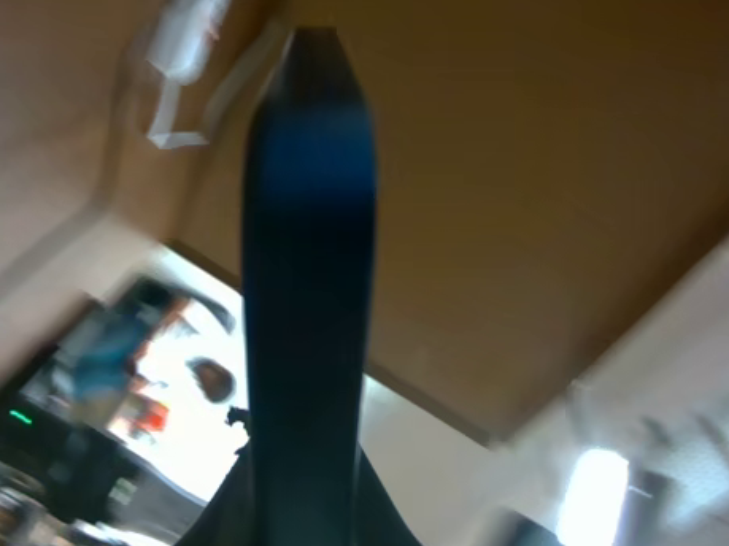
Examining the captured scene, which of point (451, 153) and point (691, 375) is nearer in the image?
point (451, 153)

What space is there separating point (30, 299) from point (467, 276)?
2.255 feet

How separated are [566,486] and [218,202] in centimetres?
289.3

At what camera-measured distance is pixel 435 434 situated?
10.087ft

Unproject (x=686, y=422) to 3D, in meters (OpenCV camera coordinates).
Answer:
(1.656, 0.776, 2.831)

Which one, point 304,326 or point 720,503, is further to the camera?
point 720,503

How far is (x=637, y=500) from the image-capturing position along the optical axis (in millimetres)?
3012

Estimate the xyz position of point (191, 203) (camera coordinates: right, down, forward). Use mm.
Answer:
(-329, -131, 950)

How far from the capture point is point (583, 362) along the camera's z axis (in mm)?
980

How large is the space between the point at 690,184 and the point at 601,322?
0.872 ft

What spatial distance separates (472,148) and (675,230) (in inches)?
12.97

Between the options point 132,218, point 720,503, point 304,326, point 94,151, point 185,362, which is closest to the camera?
point 304,326

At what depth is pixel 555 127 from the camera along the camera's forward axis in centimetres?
79.1

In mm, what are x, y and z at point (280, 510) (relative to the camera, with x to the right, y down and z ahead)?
(-11, 29, 63)

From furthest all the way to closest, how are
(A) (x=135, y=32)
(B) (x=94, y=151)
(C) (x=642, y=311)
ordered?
(C) (x=642, y=311), (B) (x=94, y=151), (A) (x=135, y=32)

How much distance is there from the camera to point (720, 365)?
2.665 metres

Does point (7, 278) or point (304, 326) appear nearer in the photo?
point (304, 326)

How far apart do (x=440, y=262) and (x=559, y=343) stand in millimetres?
265

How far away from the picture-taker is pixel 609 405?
9.680 feet

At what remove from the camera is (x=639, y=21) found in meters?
0.704

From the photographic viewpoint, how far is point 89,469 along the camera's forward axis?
0.492m

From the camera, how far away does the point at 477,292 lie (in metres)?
0.948

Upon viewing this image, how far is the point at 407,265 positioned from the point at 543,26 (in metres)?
0.425
